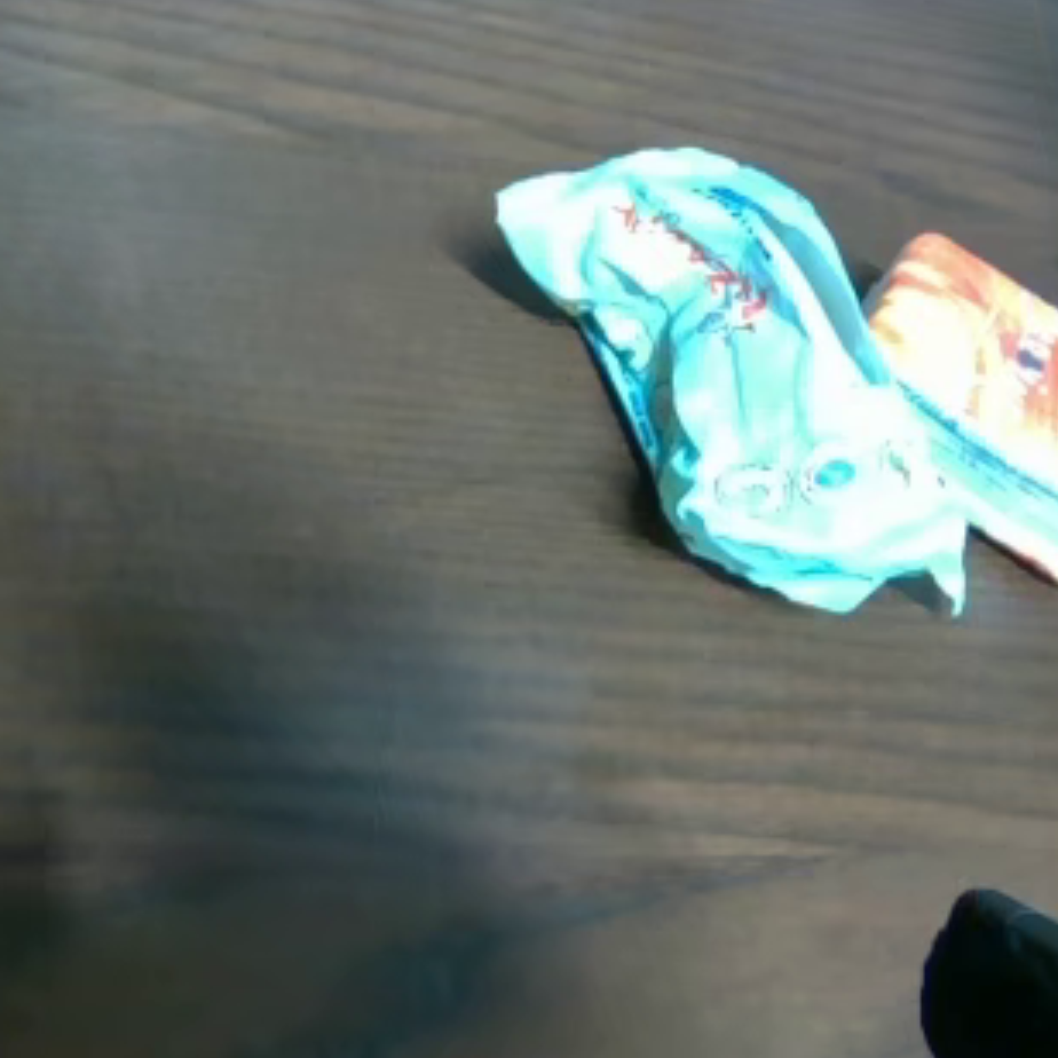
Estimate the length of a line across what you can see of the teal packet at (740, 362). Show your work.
Physical span ≈ 10.1 cm
Opposite edges: (623, 160), (872, 587)
Apparent span = √((872 − 623)² + (587 − 160)²) = 494 px
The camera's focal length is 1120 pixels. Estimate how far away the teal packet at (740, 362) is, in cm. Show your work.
Distance = focal length × physical span / apparent span = 1120 × 10.1 / 494 = 22.9 cm
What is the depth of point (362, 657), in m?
0.206
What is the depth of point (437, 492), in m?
0.227
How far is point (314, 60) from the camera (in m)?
0.287
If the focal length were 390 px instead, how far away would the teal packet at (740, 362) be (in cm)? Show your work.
Distance = focal length × physical span / apparent span = 390 × 10.1 / 494 = 8.0 cm
